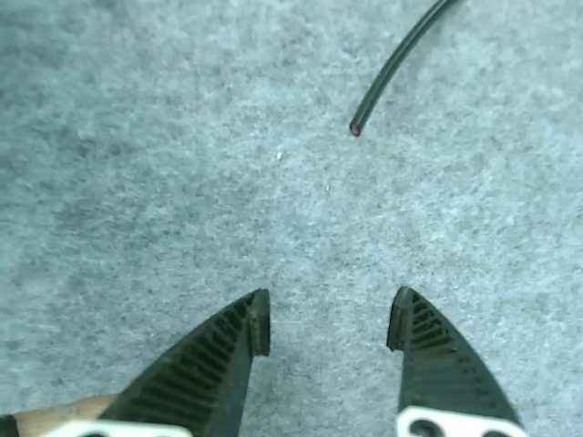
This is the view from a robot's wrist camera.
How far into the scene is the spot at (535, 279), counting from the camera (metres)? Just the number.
0.157

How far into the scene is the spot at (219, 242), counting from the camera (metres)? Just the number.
0.135

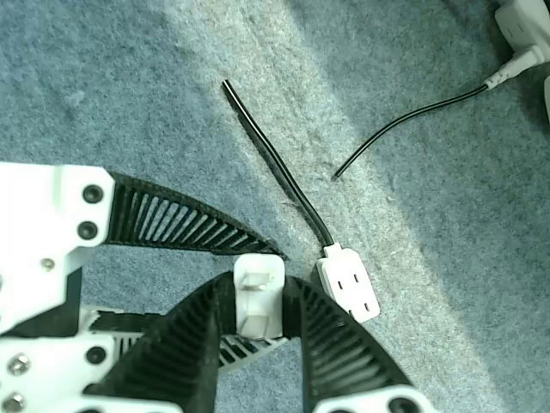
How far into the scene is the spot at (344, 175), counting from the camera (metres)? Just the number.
0.271

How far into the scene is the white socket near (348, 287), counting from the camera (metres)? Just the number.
0.261

